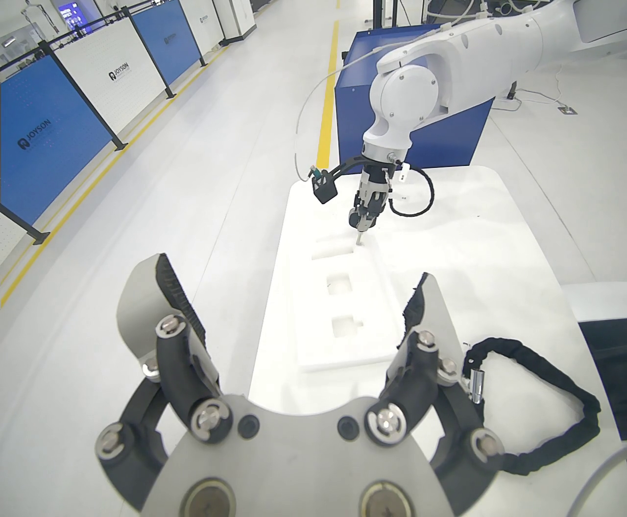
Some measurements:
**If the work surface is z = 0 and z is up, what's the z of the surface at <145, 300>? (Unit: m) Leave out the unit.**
0.381

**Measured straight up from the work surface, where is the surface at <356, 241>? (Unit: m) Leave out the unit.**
0.029

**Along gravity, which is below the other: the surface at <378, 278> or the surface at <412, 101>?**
surface at <378, 278>

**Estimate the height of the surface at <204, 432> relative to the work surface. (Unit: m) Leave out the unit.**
0.386

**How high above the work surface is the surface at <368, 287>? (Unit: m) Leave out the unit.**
0.026

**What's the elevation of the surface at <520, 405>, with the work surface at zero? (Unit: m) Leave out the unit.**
0.000

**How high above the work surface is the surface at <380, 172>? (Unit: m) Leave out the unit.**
0.204

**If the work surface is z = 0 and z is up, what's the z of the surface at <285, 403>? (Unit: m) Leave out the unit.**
0.000

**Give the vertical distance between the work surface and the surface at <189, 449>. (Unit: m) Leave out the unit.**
0.385

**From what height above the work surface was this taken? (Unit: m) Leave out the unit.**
0.450

